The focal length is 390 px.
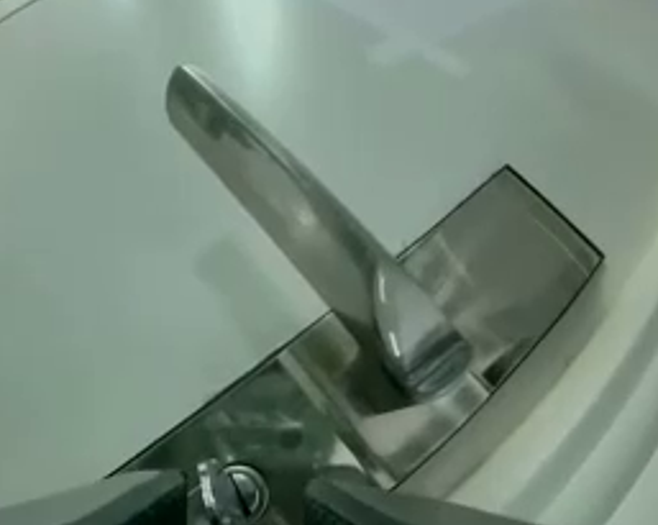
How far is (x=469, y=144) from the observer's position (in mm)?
218

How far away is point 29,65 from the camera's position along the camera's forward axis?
0.239 m

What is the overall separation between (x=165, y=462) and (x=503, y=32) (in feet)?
1.183

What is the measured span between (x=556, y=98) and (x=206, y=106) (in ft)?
0.795

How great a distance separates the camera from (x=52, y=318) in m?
0.156

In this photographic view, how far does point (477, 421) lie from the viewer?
0.487ft

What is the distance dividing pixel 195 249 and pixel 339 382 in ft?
0.301

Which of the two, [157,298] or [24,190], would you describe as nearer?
[157,298]

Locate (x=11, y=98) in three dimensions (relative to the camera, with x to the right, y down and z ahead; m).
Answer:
(-0.234, -0.131, 0.222)

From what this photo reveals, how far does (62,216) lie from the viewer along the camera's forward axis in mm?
181

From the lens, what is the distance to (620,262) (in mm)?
191

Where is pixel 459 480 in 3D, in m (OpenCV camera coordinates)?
(0.053, 0.083, 0.136)

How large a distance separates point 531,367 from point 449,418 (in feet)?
0.151

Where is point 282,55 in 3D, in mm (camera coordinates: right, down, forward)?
(-28, -141, 245)

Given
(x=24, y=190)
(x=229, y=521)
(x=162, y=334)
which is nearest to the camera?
(x=229, y=521)

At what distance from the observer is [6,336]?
5.87 inches

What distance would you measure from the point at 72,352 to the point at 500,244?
0.693 ft

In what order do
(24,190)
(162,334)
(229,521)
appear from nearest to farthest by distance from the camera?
1. (229,521)
2. (162,334)
3. (24,190)

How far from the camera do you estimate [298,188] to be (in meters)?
0.109

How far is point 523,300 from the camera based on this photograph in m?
0.175

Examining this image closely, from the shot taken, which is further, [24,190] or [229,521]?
[24,190]

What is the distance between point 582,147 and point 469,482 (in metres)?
0.210

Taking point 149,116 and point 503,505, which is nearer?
point 503,505
